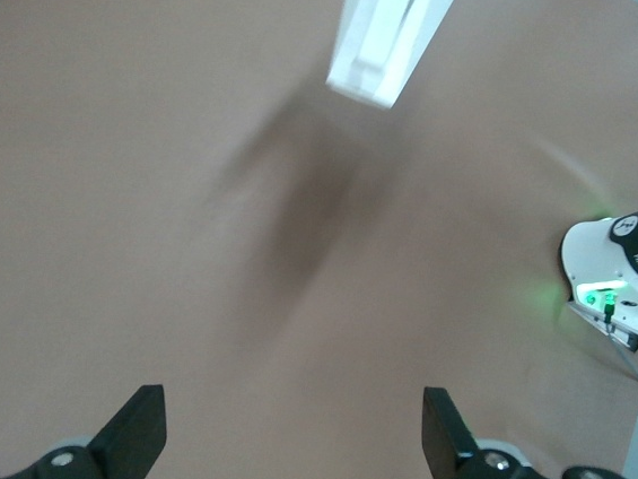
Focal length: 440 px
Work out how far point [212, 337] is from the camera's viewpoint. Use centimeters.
roughly 57.2cm

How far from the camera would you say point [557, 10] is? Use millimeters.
roughly 914mm

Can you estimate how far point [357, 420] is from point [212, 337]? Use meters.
roughly 0.229m

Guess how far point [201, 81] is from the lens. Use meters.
roughly 0.654m

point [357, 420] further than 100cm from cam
no

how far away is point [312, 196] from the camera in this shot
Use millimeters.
roughly 660mm

